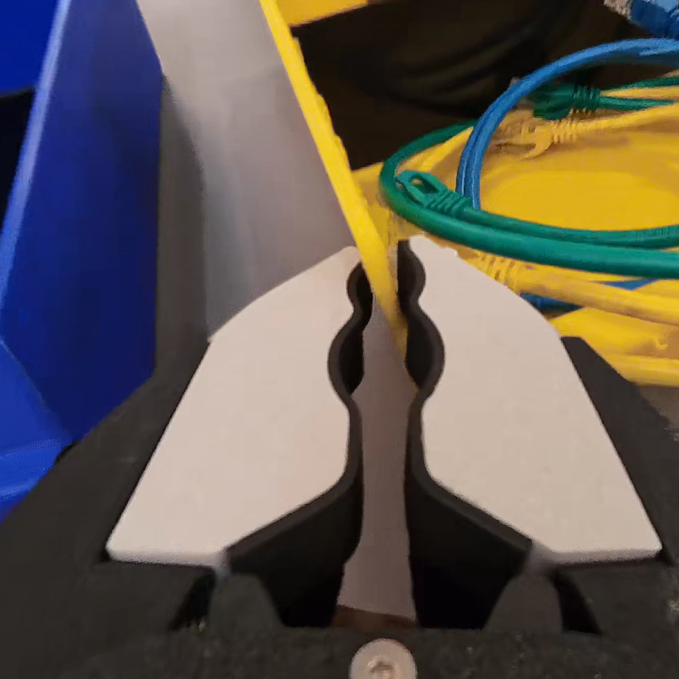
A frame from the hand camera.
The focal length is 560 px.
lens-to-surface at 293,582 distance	75mm
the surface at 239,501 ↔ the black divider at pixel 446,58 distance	208mm
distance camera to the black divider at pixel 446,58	218mm
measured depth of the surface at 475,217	157mm
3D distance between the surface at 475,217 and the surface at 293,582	116mm
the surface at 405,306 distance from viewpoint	121mm
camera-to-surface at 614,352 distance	129mm
